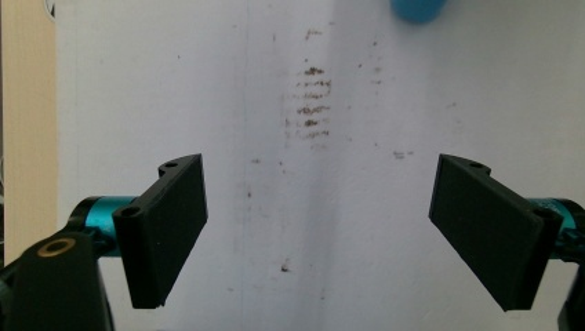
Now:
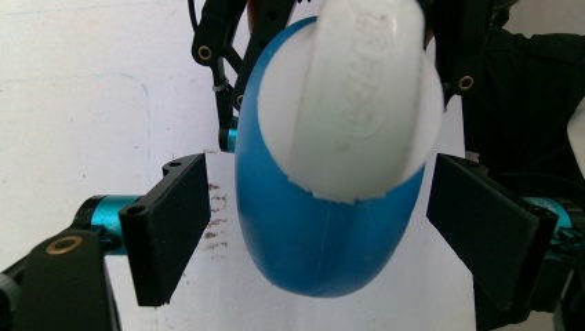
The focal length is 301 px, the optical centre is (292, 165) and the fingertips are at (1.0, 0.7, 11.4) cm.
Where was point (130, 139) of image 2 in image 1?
[228, 18]
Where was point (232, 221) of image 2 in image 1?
[336, 108]
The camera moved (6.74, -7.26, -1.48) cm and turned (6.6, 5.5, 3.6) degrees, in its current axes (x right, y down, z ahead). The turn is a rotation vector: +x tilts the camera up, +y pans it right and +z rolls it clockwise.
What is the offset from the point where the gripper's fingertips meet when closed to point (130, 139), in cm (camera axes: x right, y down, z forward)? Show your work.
Same point in image 1: (228, 18)
Lens distortion: small
With the camera's turn undone = (228, 18) rotated by (-6.6, -5.5, -3.6) degrees = (193, 61)
Disparity in y = 61 - 139 = -78 px
Pixels from centre = 61 - 165 = -104 px
Depth = (focal length * move down - pixels from centre * move ahead) / disparity = (301 * (-7.26) - (-104) * (-1.48)) / (-78) = (-2185.26 - 153.92) / (-78) = -2339.18 / (-78) = 30.0 cm
Right of the camera: about -16.3 cm
Down from the camera: about -2.6 cm
Offset = (right, down, depth) - fingertips = (-16.3, -2.6, 30.0) - (1.0, 0.7, 11.4) = (-17.3, -3.3, 18.6) cm
Is that point where the fingertips would close? no
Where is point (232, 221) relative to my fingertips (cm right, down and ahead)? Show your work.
Same point in image 1: (336, 108)
Lens distortion: small
With the camera's turn undone = (336, 108) rotated by (-6.6, -5.5, -3.6) degrees = (304, 142)
Disparity in y = 142 - 221 = -79 px
Pixels from centre = 142 - 165 = -23 px
Depth = (focal length * move down - pixels from centre * move ahead) / disparity = (301 * (-7.26) - (-23) * (-1.48)) / (-79) = (-2185.26 - 34.04) / (-79) = -2219.3 / (-79) = 28.1 cm
Right of the camera = (x - centre x) * depth / focal length = (232 - 292) * 28.1 / 301 = -5.6 cm
Down from the camera = (y - centre y) * depth / focal length = (221 - 165) * 28.1 / 301 = 5.2 cm
Offset = (right, down, depth) - fingertips = (-5.6, 5.2, 28.1) - (1.0, 0.7, 11.4) = (-6.6, 4.5, 16.7) cm
Is that point where the fingertips would close? no
